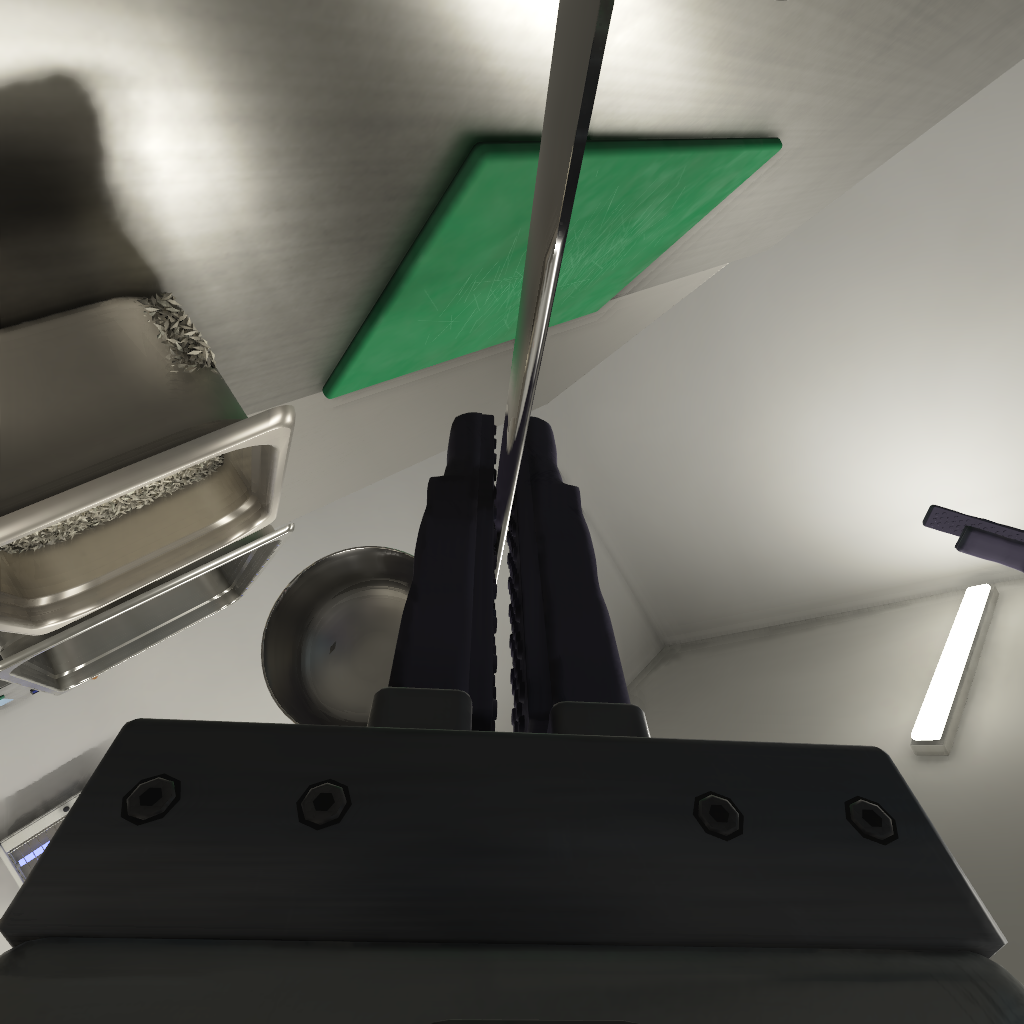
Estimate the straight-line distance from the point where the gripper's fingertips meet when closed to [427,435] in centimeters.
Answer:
111.8

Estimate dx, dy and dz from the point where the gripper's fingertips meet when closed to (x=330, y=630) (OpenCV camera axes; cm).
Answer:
(-8.5, 7.7, 12.4)

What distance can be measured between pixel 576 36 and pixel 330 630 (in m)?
0.277

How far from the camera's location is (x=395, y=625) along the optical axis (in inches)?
11.66

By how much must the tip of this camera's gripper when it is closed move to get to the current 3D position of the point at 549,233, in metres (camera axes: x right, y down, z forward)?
(0.007, -0.010, -0.103)

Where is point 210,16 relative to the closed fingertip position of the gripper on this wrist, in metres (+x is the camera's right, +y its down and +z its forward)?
(-0.097, -0.145, 0.031)

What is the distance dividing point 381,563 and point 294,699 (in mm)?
70

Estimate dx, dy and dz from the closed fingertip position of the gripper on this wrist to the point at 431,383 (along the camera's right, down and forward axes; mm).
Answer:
(-118, -173, 729)

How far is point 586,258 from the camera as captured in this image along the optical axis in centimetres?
60.2

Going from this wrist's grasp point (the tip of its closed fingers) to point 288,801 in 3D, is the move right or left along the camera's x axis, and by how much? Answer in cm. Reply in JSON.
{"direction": "left", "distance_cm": 1.7}

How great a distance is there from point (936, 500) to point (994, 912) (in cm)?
210.7

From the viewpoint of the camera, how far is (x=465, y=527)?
11.2 centimetres

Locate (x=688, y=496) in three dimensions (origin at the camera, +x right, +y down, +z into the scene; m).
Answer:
(1.231, -0.108, 4.169)

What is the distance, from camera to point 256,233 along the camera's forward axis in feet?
1.023

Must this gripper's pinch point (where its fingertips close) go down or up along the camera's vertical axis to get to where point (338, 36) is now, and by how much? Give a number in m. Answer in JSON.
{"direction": "up", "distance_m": 0.164}

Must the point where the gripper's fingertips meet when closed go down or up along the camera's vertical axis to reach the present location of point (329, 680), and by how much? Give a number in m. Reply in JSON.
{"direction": "down", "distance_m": 0.099}

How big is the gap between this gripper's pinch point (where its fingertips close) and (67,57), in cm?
18.3

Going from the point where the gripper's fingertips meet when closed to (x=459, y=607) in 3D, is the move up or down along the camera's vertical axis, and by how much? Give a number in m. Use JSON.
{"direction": "down", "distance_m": 0.034}

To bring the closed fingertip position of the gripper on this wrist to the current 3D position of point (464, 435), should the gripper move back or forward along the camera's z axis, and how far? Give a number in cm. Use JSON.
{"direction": "back", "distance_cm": 1.9}

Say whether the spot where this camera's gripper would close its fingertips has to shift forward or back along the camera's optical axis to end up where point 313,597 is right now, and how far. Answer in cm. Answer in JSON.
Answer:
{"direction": "forward", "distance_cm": 11.6}
